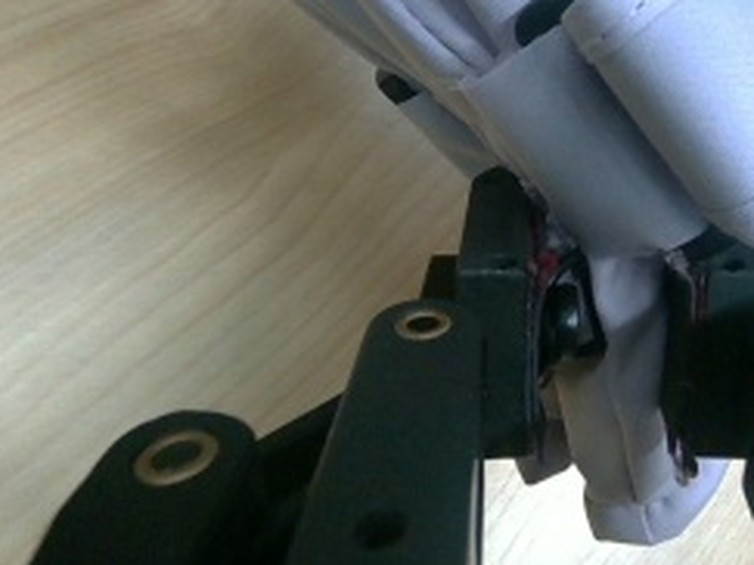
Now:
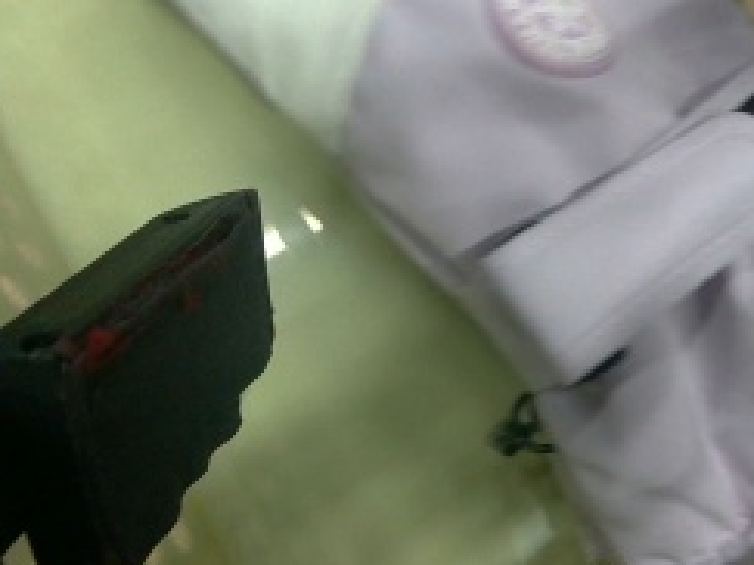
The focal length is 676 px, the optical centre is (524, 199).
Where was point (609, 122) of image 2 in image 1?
out of view
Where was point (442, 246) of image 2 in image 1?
moved
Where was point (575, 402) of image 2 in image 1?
moved
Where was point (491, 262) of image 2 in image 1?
moved
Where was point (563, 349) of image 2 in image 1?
moved
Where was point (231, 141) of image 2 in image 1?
out of view
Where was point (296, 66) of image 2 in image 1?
out of view
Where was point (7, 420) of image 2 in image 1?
on the gripper
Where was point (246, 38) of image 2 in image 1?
out of view
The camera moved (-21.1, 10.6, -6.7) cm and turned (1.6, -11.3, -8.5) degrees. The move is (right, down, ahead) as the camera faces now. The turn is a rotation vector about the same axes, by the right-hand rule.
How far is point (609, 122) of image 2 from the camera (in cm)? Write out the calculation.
Same point in image 1: out of view, so can't triangulate
Depth by eye ≈ 13.6 cm
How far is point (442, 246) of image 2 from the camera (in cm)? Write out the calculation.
Same point in image 1: it moved, so can't triangulate
Depth by eye ≈ 13.6 cm
